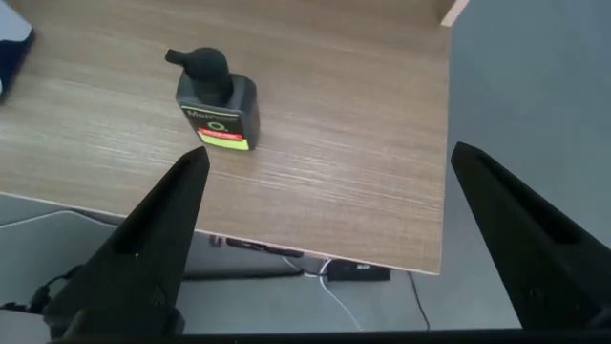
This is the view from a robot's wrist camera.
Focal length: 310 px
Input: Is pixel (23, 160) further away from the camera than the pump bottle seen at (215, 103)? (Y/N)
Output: Y
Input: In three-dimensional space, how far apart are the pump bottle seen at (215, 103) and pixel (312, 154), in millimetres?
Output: ~139 millimetres
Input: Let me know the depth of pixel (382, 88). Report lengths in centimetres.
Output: I'd estimate 39.5 centimetres.
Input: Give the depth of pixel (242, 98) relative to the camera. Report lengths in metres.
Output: The camera is 0.266 metres from pixel (242, 98).
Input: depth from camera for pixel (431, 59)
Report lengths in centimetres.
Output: 41.3 centimetres or so.
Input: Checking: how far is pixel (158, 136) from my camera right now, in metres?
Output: The camera is 0.354 metres from pixel (158, 136).
